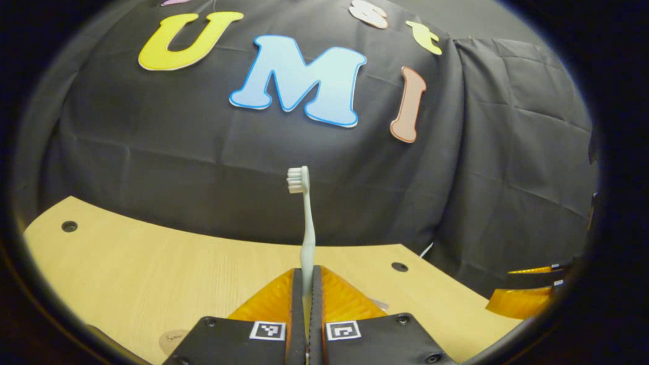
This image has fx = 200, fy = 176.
### For this image, is the spot at x=412, y=154 less than 30 centimetres away from the camera? Yes or no?
no

### delta depth the spot at x=398, y=242 vs the spot at x=352, y=172, in cm? No need to be exact. Write numbers in words.
fifteen centimetres

### Estimate depth: the spot at x=310, y=197. I need it in cm. No need to be exact. Write numbers in words.
sixty-four centimetres

### Estimate depth: the spot at x=144, y=202. I need it in cm. No need to be exact. Write numbers in words.
forty-four centimetres

### 40 centimetres: is the spot at x=373, y=97 farther than that from the camera? Yes or no?
yes

### How far off is the spot at x=169, y=292 from whoever took this picture, in cm? No need to be exact. Write numbers in words.
twenty-one centimetres

### Any idea how far the spot at x=169, y=292 is from the spot at x=144, y=202, in cm? No need to be exact. Write numbers in words.
forty-two centimetres

### Can you estimate how far the spot at x=352, y=172 is from the spot at x=373, y=97, in cm? No need to be exact. Write numbers in words.
thirty-three centimetres

